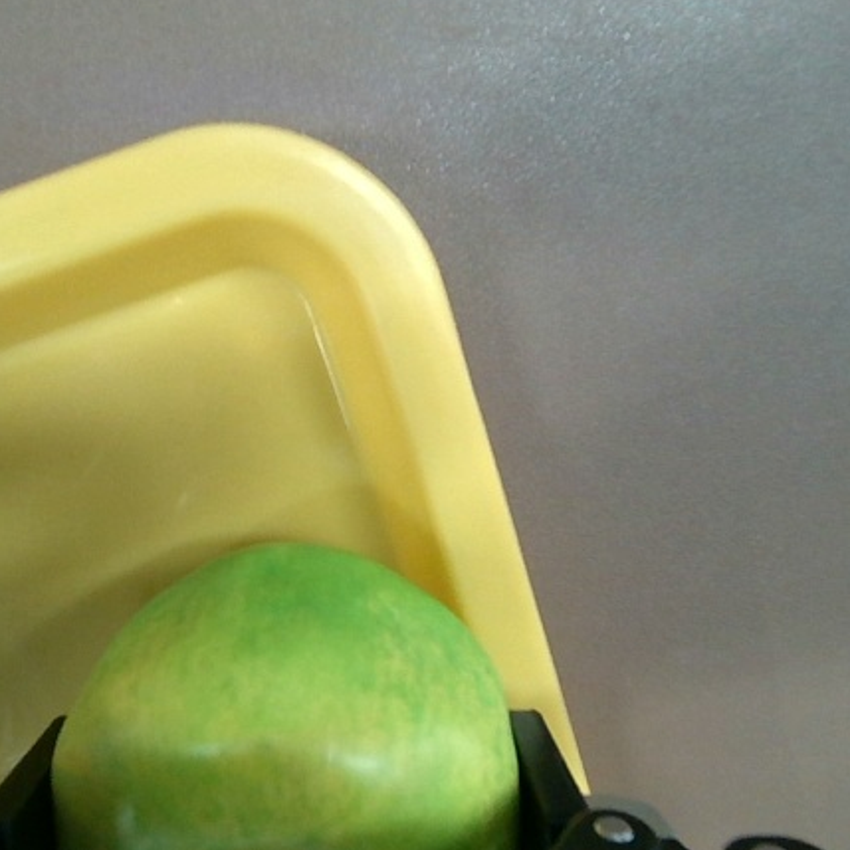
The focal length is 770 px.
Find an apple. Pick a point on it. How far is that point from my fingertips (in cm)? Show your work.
Where the fingertips would meet: at (298, 734), depth: about 16.4 cm
Apple: at (286, 753), depth: about 10.7 cm
Ahead = object depth - fingertip depth = 10.7 - 16.4 = -5.7 cm
Right of the fingertips: about 0.2 cm
Down from the fingertips: about -1.8 cm
Distance = sqrt(ahead^2 + right^2 + down^2) = sqrt((-5.7)^2 + 0.2^2 + (-1.8)^2) = 6.0 cm
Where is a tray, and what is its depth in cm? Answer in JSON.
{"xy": [171, 353], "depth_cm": 15.9}
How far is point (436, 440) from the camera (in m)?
0.139
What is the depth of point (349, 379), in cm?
16.0
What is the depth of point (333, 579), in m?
0.130
